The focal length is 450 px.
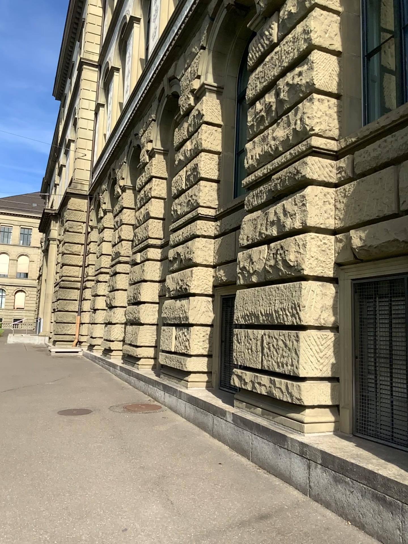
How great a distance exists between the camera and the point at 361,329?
14.9ft

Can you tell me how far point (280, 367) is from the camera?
486 centimetres

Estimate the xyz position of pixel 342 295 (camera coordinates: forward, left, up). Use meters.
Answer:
(4.68, -1.44, -0.30)

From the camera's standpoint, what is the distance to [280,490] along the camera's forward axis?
408 cm

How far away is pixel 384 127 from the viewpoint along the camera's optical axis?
431 cm

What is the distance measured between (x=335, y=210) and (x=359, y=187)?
329 millimetres

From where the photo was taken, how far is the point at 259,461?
4695 mm

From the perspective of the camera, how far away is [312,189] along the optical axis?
4.78 meters

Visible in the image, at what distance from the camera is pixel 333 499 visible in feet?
12.0

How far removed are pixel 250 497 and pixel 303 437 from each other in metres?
0.72

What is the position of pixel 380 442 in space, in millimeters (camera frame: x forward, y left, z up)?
(4215, -1651, -1638)

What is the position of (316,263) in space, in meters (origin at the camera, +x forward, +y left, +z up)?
(4.61, -1.15, 0.03)

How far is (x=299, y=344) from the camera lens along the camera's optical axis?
182 inches

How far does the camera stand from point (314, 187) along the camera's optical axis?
4.78m
